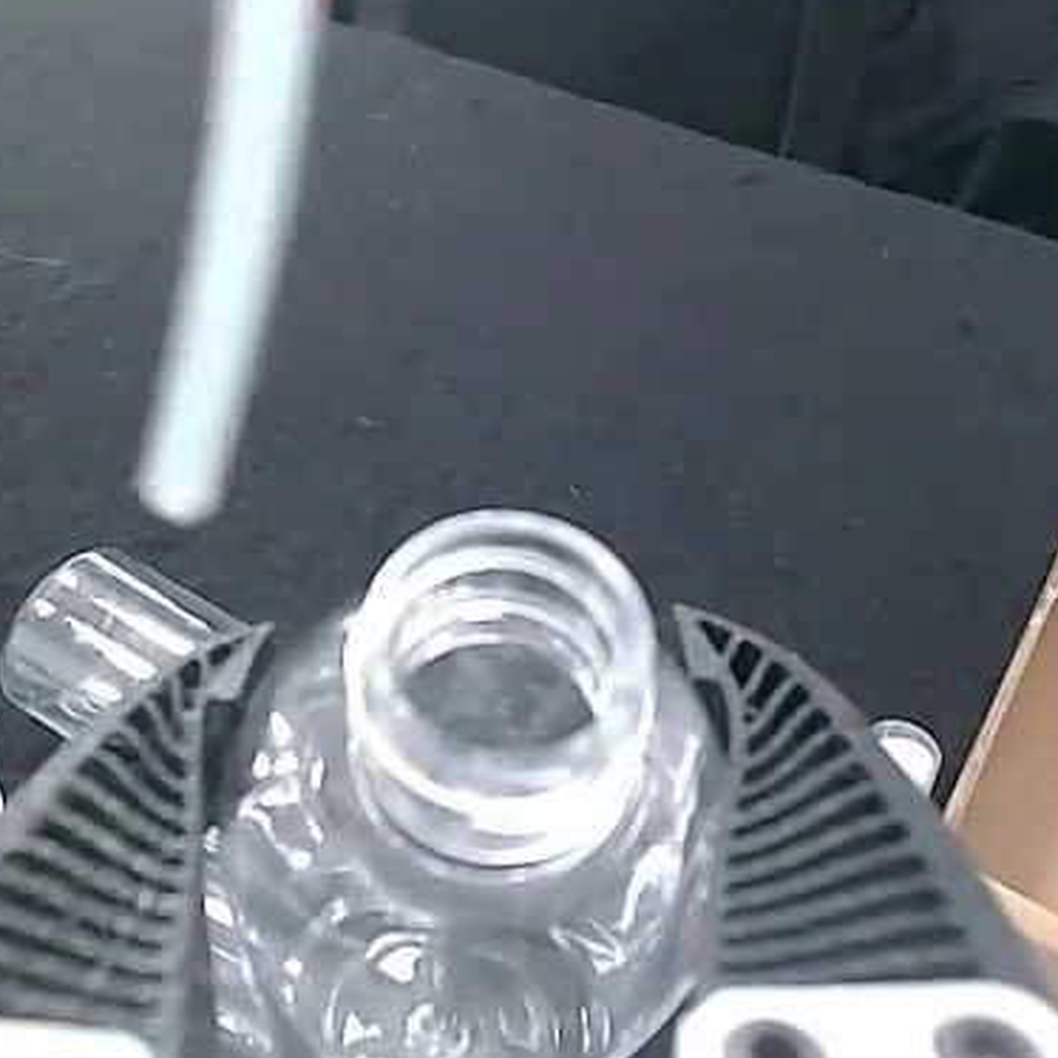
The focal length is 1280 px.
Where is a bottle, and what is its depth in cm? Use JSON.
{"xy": [466, 843], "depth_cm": 9.8}
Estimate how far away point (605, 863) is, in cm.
10.1
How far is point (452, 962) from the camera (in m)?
0.102
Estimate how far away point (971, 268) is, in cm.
40.8
